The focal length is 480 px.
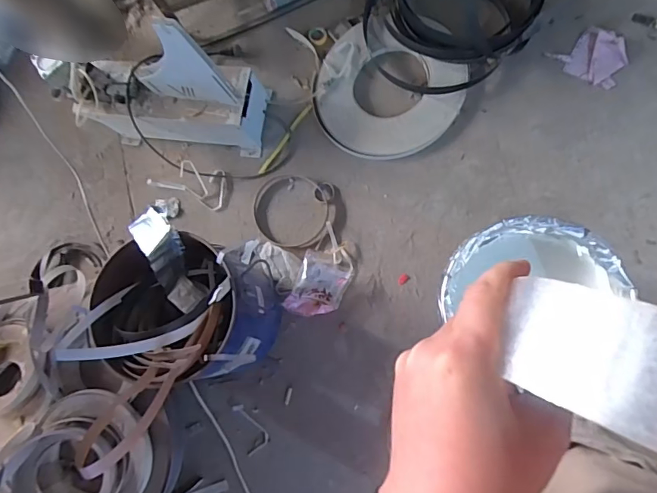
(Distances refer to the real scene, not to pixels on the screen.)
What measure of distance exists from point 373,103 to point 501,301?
1140 millimetres

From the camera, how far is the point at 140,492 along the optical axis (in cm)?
100.4

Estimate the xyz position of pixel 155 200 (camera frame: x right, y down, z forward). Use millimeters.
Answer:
(-492, -132, 1350)

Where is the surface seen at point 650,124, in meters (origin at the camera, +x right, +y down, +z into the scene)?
(0.771, -0.293, 1.159)

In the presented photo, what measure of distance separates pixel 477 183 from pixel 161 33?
788mm

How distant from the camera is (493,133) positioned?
1.22m

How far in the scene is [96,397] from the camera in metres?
1.07

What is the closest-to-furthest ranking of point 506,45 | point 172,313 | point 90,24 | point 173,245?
point 173,245 < point 172,313 < point 506,45 < point 90,24

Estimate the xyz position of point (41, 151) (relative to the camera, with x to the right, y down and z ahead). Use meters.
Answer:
(-0.891, -0.295, 1.468)

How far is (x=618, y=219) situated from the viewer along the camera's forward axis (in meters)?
1.13

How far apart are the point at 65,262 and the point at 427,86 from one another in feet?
3.71

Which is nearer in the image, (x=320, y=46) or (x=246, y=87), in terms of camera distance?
(x=246, y=87)

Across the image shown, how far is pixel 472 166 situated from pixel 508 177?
9.1 cm

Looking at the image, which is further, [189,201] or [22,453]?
[189,201]

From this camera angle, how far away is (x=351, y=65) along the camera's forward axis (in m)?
1.30

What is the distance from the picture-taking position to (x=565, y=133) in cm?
118.7

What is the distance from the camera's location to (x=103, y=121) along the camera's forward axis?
128.3 centimetres

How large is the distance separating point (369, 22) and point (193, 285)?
0.85 m

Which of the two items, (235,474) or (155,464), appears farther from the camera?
(235,474)

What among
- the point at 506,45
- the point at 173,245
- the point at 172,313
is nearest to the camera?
the point at 173,245

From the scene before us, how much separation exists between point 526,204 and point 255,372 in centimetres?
79.4

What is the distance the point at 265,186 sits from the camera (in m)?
1.31

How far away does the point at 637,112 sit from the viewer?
116.9 centimetres
